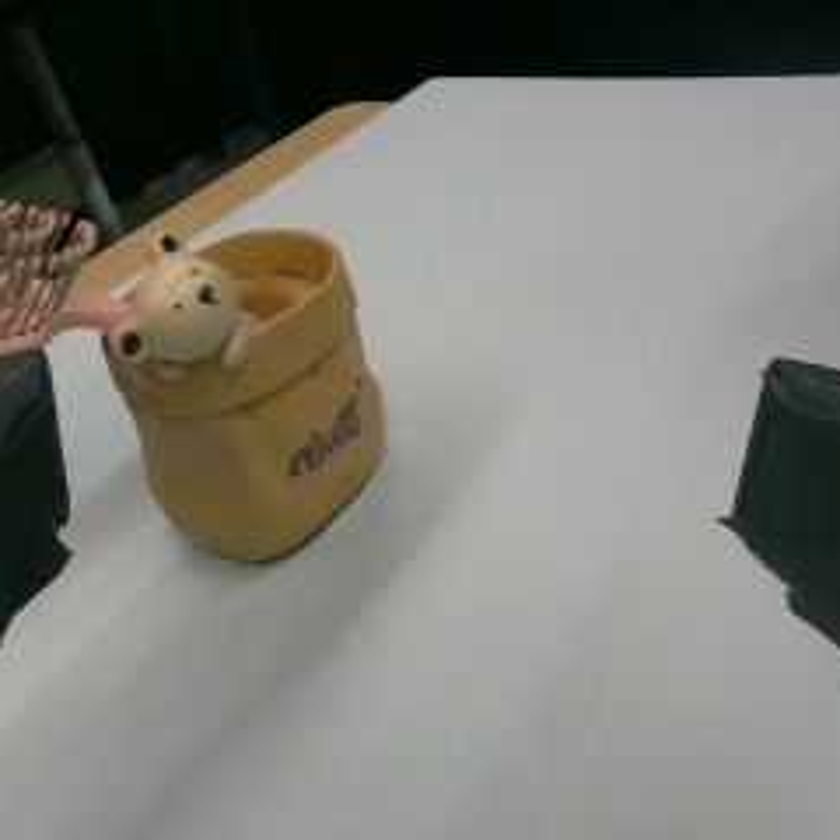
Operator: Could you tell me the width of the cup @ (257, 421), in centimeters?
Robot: Approximately 7.3 centimeters.
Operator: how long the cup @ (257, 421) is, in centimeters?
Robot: Approximately 10.5 centimeters.
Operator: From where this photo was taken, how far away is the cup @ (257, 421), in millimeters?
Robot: Approximately 214 millimeters.
